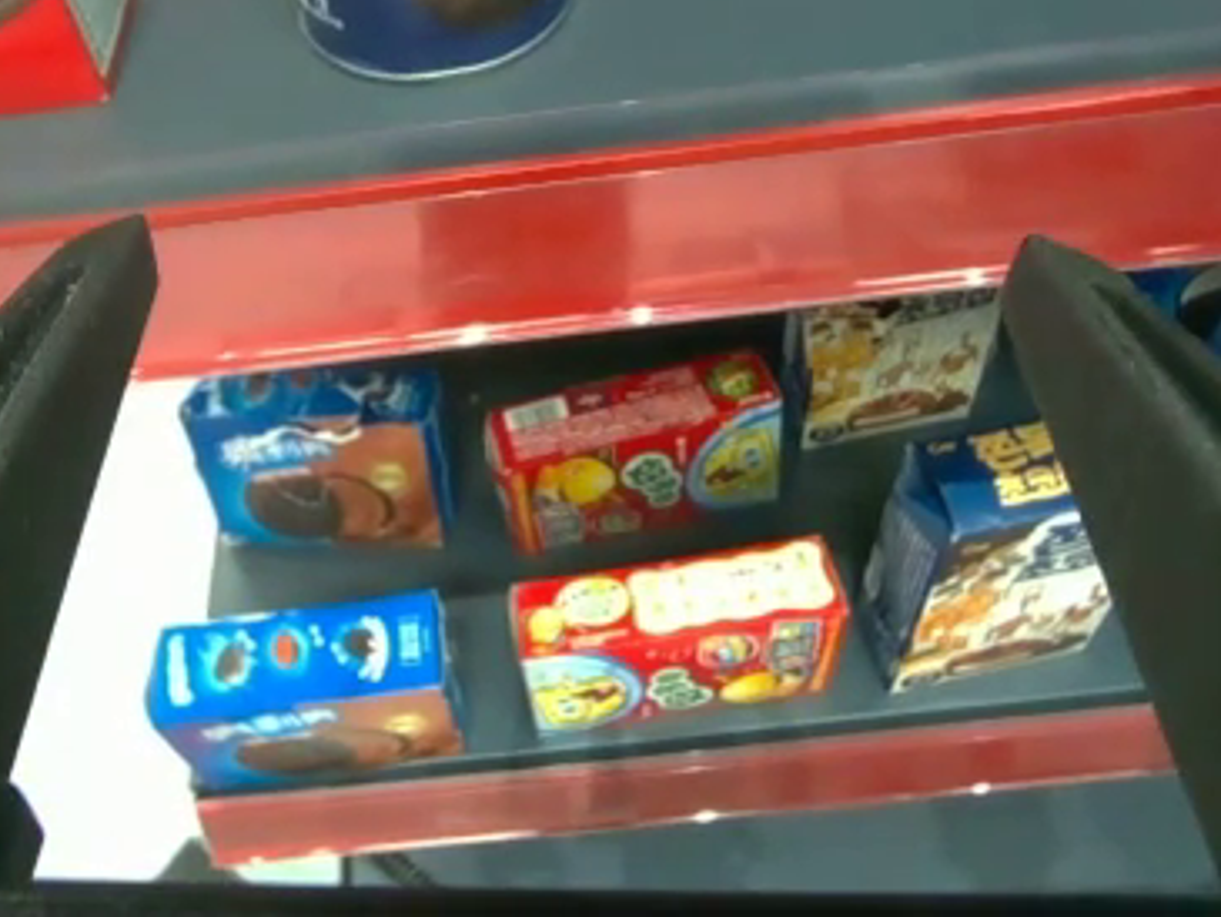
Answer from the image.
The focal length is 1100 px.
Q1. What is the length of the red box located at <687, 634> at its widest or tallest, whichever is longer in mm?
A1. 130 mm

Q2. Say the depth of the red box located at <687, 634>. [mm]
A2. 435 mm

